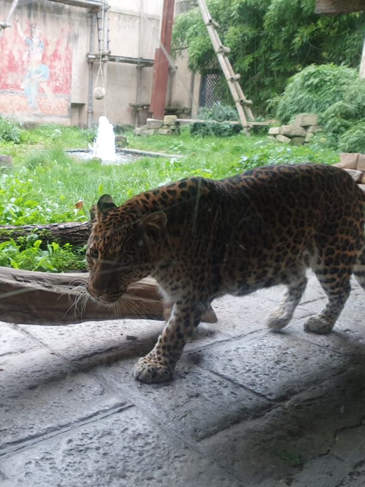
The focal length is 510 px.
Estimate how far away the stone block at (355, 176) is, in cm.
353.2
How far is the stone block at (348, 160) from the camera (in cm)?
327.8
